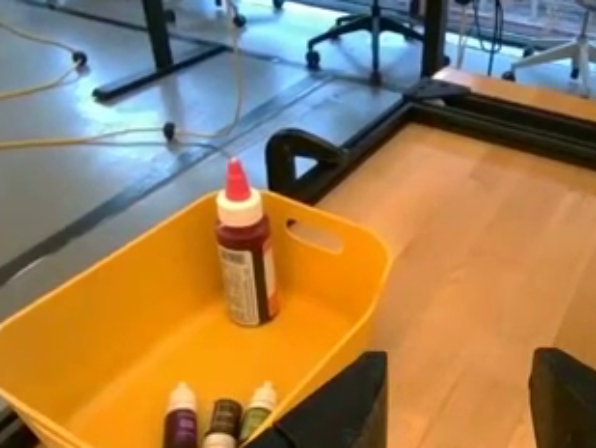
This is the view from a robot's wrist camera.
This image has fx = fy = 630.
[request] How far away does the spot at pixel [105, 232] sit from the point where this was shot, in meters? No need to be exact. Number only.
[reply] 2.09
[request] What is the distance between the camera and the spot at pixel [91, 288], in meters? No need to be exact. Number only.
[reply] 0.38
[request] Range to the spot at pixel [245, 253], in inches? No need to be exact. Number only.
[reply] 16
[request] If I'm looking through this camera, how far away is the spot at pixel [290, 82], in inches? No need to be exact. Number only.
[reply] 120
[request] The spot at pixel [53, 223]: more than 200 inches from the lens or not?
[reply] nope
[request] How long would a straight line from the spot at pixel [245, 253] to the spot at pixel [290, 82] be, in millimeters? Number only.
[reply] 2716
